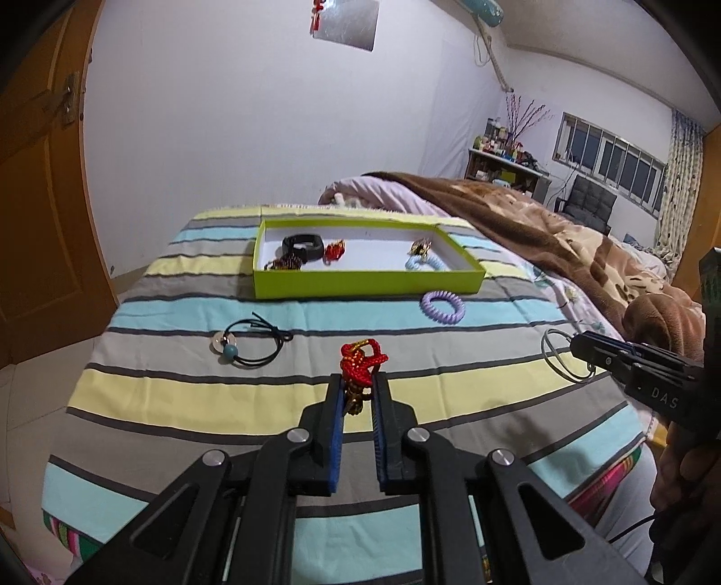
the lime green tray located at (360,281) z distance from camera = 11.2 in.
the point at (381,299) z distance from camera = 11.9 in.
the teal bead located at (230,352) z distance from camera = 8.2 in.
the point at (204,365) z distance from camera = 7.8 in.
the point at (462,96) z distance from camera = 63.0 in.
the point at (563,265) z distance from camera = 23.2 in.
